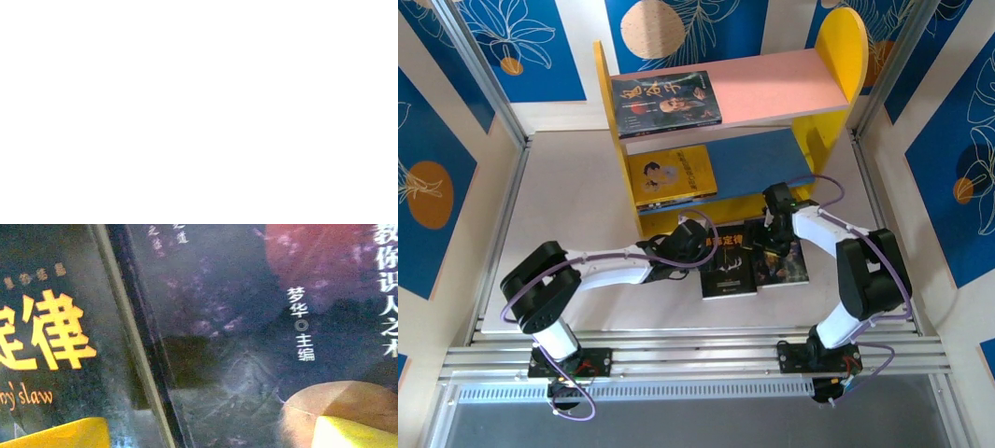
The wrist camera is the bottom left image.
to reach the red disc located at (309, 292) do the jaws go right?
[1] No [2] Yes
2
